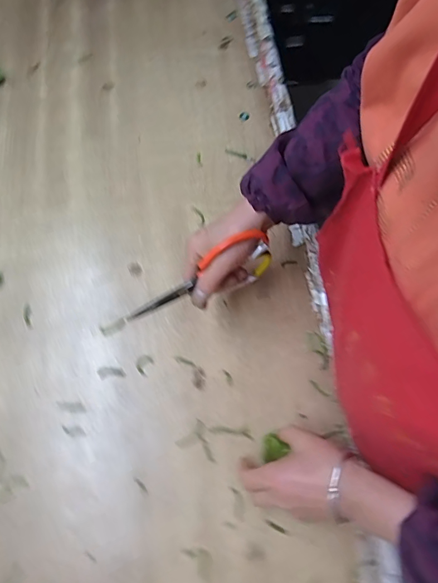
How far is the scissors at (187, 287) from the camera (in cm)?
45.9
